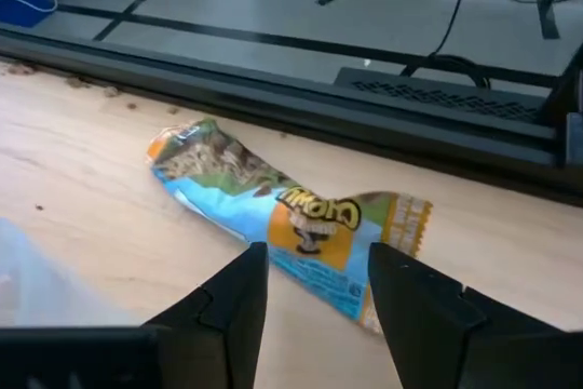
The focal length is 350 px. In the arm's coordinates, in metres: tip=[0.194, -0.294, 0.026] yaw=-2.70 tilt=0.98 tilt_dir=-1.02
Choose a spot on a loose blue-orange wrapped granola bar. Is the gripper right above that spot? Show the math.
Loose blue-orange wrapped granola bar: pixel (289, 220)
Where the gripper would land: (323, 275)
Offset right in the image ~ -0.009 m
Offset up in the image ~ 0.015 m
Image right, in the arm's axes = (cos(yaw), sin(yaw)) = (cos(-2.70), sin(-2.70)) = (-0.904, -0.427)
Image up, in the arm's axes = (-sin(yaw), cos(yaw)) = (0.427, -0.904)
Move = offset right * image right + offset up * image up = -0.009 * (-0.904, -0.427) + 0.015 * (0.427, -0.904) = (0.015, -0.010) m
Goal = tip + move = (0.194, -0.294) + (0.015, -0.010) = (0.209, -0.304) m
Distance to move = sqrt(0.015**2 + (-0.010)**2) = 0.018 m
Lined up (within 0.02 m)? 0.018 < 0.02, so yes
